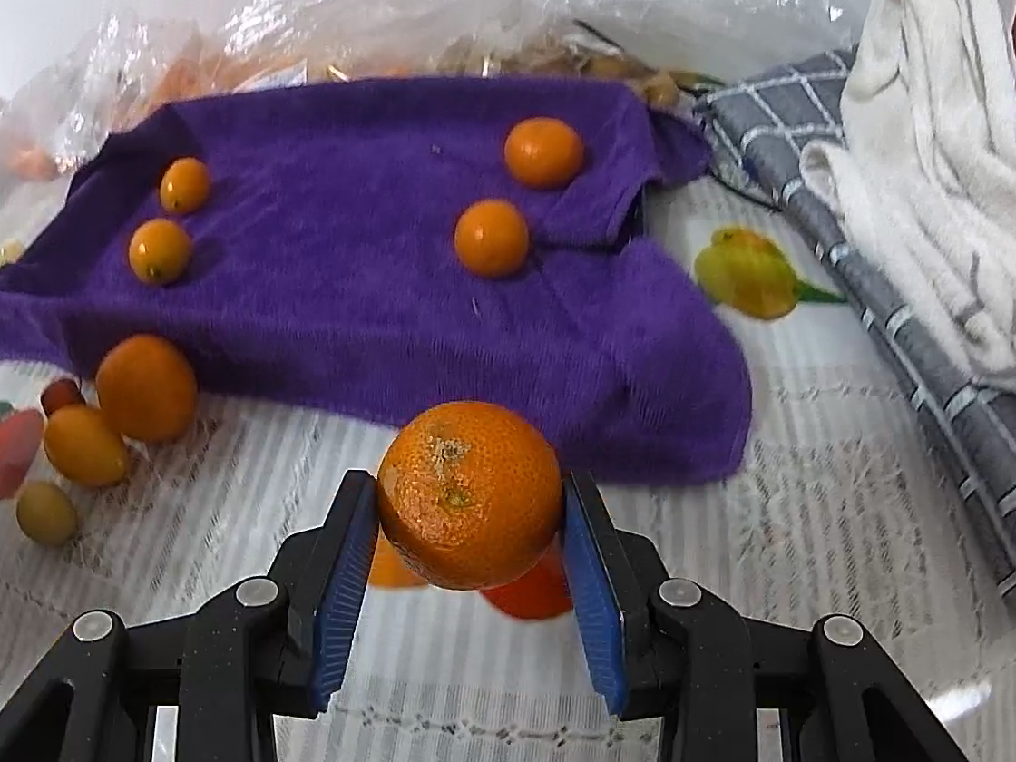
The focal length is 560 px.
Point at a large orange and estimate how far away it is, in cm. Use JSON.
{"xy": [469, 490], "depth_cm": 10.3}
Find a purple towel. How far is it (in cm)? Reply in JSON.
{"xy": [323, 289], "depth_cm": 24.4}
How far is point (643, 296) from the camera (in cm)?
17.9
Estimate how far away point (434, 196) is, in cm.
28.0
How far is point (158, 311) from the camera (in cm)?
19.8
